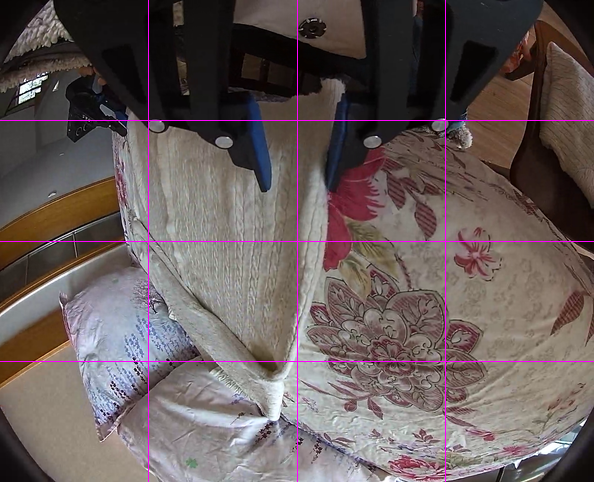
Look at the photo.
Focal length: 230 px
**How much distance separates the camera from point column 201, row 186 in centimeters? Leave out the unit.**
19.5

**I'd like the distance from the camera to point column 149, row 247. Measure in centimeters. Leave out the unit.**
37.5

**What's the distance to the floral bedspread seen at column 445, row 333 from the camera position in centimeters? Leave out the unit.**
10.8

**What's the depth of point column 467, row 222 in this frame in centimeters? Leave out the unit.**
8.7

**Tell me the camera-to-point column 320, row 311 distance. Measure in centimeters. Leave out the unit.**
16.8

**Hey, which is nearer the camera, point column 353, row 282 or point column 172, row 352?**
point column 353, row 282

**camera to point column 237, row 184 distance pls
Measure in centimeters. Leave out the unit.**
15.9

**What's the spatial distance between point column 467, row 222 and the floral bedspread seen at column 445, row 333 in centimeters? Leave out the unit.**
6.8

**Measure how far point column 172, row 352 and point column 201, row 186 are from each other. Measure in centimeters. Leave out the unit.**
41.5

